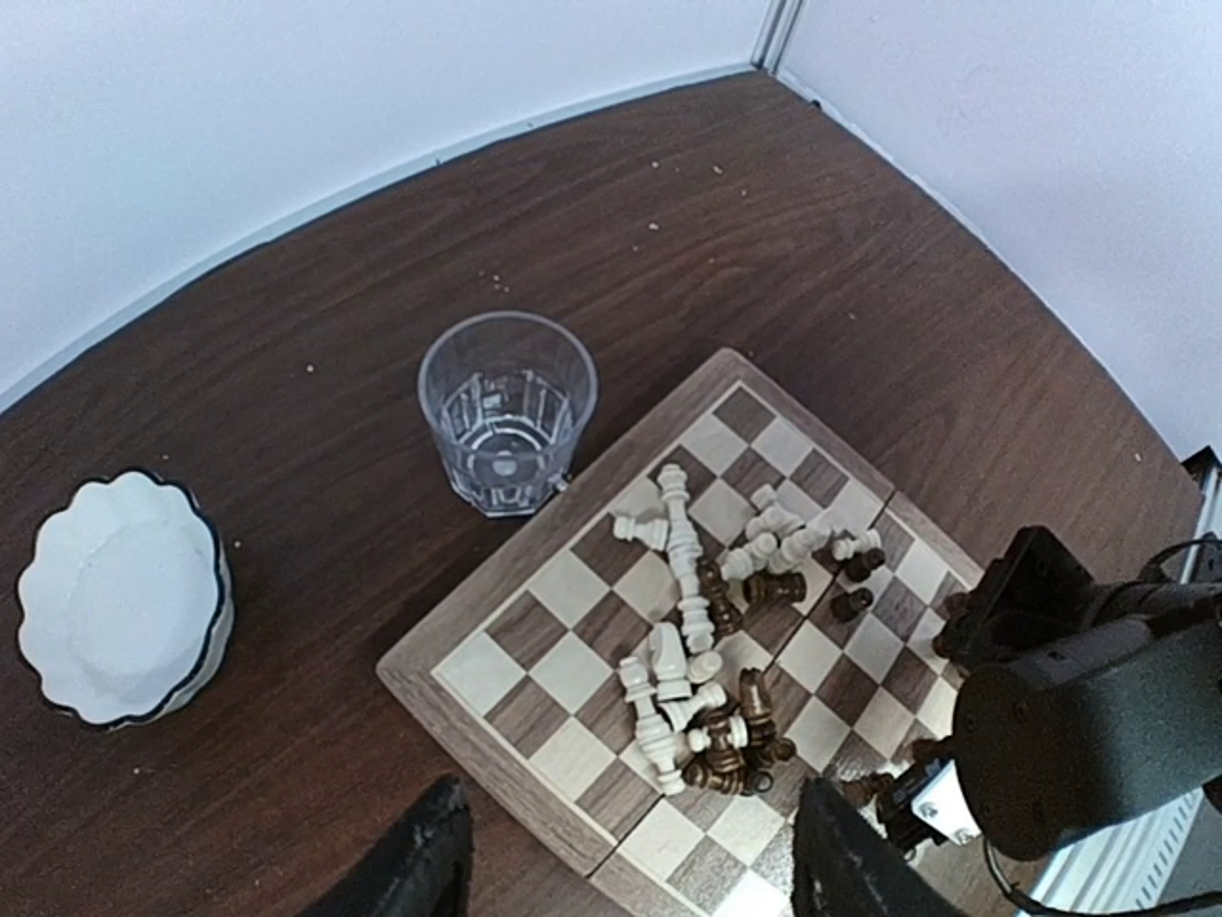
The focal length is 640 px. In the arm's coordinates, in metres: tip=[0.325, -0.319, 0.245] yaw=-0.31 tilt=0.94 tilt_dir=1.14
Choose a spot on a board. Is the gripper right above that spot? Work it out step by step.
Board: at (506, 673)
Going straight down, the gripper lands at: (559, 802)
Error right in the picture: about -0.028 m
Error up in the picture: about 0.061 m
Picture right, in the arm's axes = (cos(yaw), sin(yaw)) = (cos(-0.31), sin(-0.31)) = (0.952, -0.305)
Picture up, in the arm's axes = (-sin(yaw), cos(yaw)) = (0.305, 0.952)
Move = error right * picture right + error up * picture up = -0.028 * (0.952, -0.305) + 0.061 * (0.305, 0.952) = (-0.008, 0.067) m
Goal = tip + move = (0.325, -0.319) + (-0.008, 0.067) = (0.317, -0.252) m
Length of the move = sqrt((-0.008)^2 + 0.067^2) = 0.067 m
Lined up (within 0.02 m)? 0.067 >= 0.02, so no
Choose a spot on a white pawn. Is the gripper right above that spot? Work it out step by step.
White pawn: at (680, 711)
Going straight down, the gripper lands at: (559, 802)
Error right in the picture: about 0.053 m
Error up in the picture: about 0.044 m
Picture right, in the arm's axes = (cos(yaw), sin(yaw)) = (cos(-0.31), sin(-0.31)) = (0.952, -0.305)
Picture up, in the arm's axes = (-sin(yaw), cos(yaw)) = (0.305, 0.952)
Move = error right * picture right + error up * picture up = 0.053 * (0.952, -0.305) + 0.044 * (0.305, 0.952) = (0.064, 0.026) m
Goal = tip + move = (0.325, -0.319) + (0.064, 0.026) = (0.389, -0.293) m
Length of the move = sqrt(0.064^2 + 0.026^2) = 0.069 m
Lined up (within 0.02 m)? 0.069 >= 0.02, so no
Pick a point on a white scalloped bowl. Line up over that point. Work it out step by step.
White scalloped bowl: at (125, 593)
Going straight down, the gripper lands at: (559, 802)
Error right in the picture: about -0.257 m
Error up in the picture: about 0.077 m
Picture right, in the arm's axes = (cos(yaw), sin(yaw)) = (cos(-0.31), sin(-0.31)) = (0.952, -0.305)
Picture up, in the arm's axes = (-sin(yaw), cos(yaw)) = (0.305, 0.952)
Move = error right * picture right + error up * picture up = -0.257 * (0.952, -0.305) + 0.077 * (0.305, 0.952) = (-0.221, 0.152) m
Goal = tip + move = (0.325, -0.319) + (-0.221, 0.152) = (0.104, -0.167) m
Length of the move = sqrt((-0.221)^2 + 0.152^2) = 0.268 m
Already lined up (within 0.02 m)? 0.268 >= 0.02, so no
